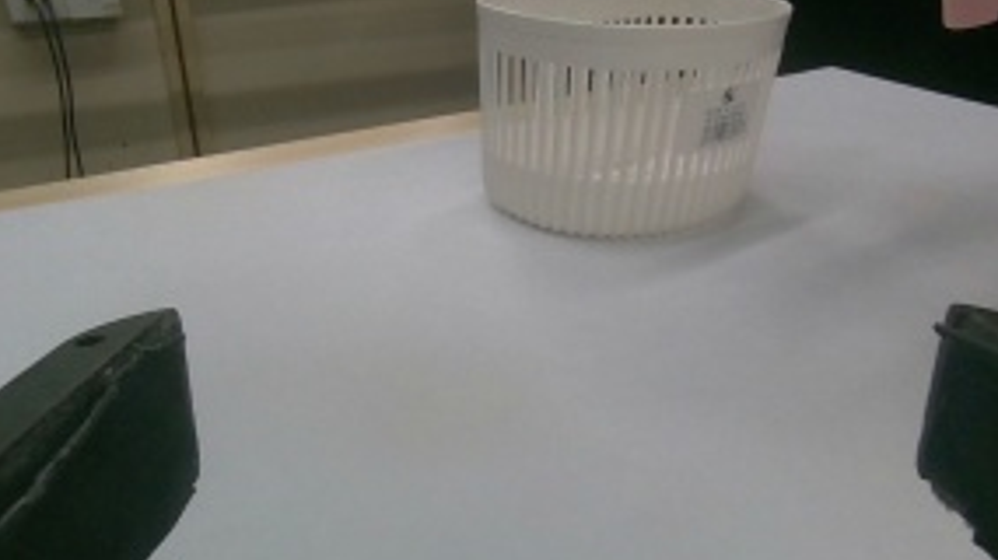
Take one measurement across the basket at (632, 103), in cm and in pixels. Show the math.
Actual size: about 14.1 cm
Opposite edges: (478, 29), (768, 97)
Size in pixels = sqrt((768 - 478)^2 + (97 - 29)^2) = 298 px
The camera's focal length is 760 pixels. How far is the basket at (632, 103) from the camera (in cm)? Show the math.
Distance = focal length * actual size / size in pixels = 760 * 14.1 / 298 = 36.0 cm
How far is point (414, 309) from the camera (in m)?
0.311
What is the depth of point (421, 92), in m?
1.725
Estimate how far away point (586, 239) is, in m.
0.368
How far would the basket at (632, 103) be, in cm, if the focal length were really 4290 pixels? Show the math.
Distance = focal length * actual size / size in pixels = 4290 * 14.1 / 298 = 203.0 cm
